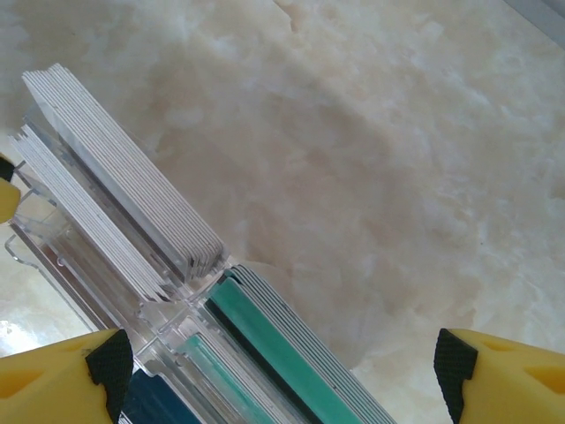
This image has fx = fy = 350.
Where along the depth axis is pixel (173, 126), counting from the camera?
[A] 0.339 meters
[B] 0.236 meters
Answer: [B]
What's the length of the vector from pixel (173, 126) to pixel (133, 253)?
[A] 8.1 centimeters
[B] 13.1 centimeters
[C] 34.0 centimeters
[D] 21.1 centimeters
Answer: [B]
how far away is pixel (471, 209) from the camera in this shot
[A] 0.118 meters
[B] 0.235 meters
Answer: [B]
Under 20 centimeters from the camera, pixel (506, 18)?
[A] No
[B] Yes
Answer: [A]
